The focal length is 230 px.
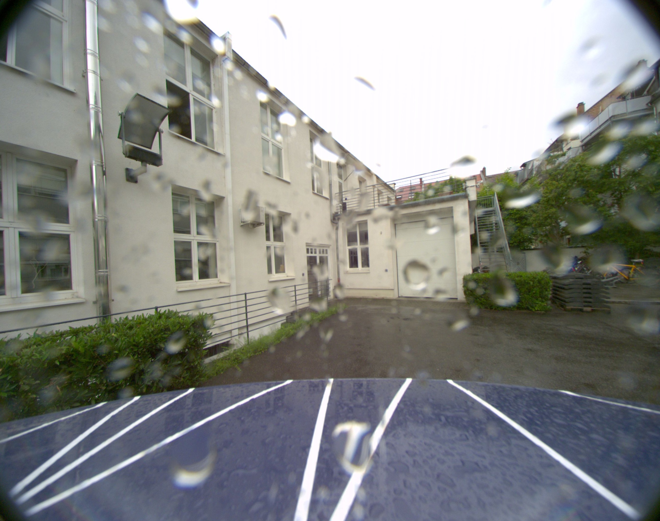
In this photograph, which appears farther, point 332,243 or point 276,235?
point 332,243

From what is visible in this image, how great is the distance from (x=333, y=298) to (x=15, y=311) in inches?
365

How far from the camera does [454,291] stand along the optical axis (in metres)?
9.46

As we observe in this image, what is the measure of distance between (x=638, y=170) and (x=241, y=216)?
59.2 feet

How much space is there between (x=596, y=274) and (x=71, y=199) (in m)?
15.8

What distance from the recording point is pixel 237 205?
667cm

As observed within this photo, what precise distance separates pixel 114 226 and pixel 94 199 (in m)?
0.58

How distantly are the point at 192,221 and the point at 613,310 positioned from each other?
1176 cm

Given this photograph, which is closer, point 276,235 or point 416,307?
point 416,307

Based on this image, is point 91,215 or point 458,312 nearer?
point 91,215

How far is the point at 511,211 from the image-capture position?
16.7 meters

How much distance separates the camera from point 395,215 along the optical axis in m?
9.89

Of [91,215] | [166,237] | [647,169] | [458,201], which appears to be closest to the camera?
[91,215]

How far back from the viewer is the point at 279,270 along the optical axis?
9.50m

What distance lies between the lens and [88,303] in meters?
4.03

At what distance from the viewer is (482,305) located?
666 centimetres

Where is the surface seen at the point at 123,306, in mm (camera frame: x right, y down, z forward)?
(-3969, 827, 4419)

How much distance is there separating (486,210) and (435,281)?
345 inches

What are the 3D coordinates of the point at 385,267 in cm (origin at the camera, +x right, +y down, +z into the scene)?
(236, 21, 1016)

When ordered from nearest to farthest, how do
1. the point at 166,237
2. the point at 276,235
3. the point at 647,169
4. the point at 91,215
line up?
the point at 91,215 < the point at 166,237 < the point at 276,235 < the point at 647,169

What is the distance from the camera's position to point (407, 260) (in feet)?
34.1

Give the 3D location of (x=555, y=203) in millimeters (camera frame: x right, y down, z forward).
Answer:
(11904, -3135, 12279)

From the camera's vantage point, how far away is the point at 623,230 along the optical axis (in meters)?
11.2
